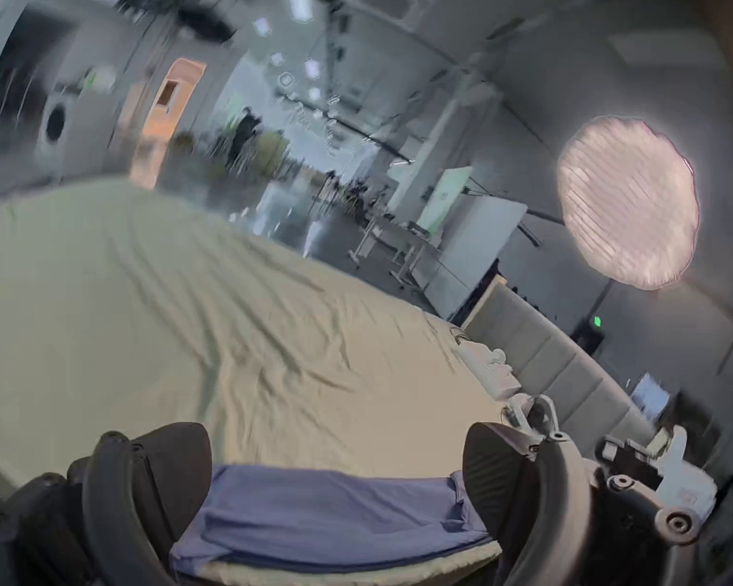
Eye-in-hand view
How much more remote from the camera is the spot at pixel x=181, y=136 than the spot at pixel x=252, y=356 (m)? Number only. 4.44
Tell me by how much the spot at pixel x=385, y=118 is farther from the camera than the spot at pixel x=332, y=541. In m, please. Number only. 6.29
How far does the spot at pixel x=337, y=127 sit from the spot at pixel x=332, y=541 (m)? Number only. 7.61
